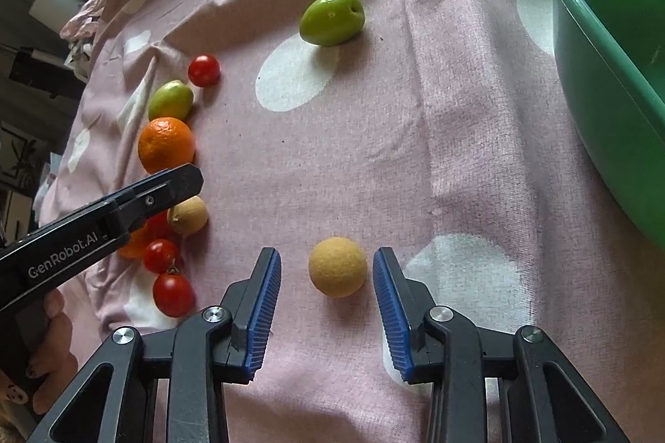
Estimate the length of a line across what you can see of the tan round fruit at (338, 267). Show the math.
Physical size ≈ 2.6 cm
Edges: (338, 237), (338, 297)
Size in the image = 297 − 237 = 60 px
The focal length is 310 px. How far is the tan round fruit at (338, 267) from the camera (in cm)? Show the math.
Distance = focal length × physical size / size in the image = 310 × 2.6 / 60 = 13.4 cm
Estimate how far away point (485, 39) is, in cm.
11.7
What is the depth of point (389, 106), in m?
0.161
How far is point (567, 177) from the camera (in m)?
0.109
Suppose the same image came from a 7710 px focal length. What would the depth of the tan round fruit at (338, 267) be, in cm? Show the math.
Distance = focal length × physical size / size in the image = 7710 × 2.6 / 60 = 334.1 cm
